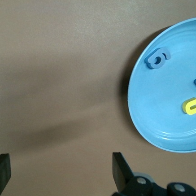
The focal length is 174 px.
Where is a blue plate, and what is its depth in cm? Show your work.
Pixel: (157, 118)
Edges: (171, 26), (171, 151)
Size in the image = 151 - 26 = 125 px
Actual size: about 18.3 cm
Depth = focal length * actual size / size in the image = 174 * 18.3 / 125 = 25.5 cm
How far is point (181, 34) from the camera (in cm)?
24.1
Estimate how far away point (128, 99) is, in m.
0.239
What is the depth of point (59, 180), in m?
0.292
